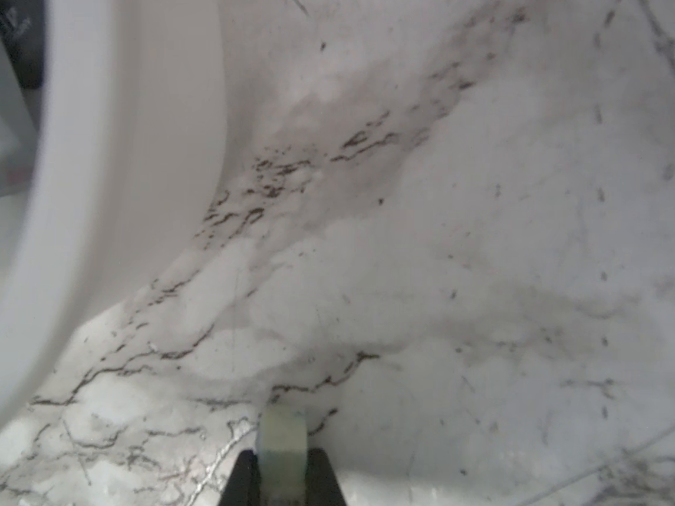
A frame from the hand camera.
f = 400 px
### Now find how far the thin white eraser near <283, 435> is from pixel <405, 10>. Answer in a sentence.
Going straight from pixel <405, 10> to the thin white eraser near <283, 435> covers 9.2 cm.

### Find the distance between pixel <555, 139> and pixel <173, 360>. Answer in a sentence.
The distance of pixel <555, 139> from pixel <173, 360> is about 10.3 cm.

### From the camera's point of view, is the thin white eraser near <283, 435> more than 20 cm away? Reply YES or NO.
NO.

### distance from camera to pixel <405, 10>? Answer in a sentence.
The picture puts pixel <405, 10> at a depth of 8.8 cm.

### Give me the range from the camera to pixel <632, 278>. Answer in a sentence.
Judging by eye, pixel <632, 278> is 9.3 cm from the camera.

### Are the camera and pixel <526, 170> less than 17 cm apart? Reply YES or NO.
YES.

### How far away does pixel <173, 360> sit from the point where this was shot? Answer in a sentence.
The estimated depth of pixel <173, 360> from the camera is 10.2 cm.

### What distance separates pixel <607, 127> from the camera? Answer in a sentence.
Pixel <607, 127> has a depth from the camera of 8.9 cm.

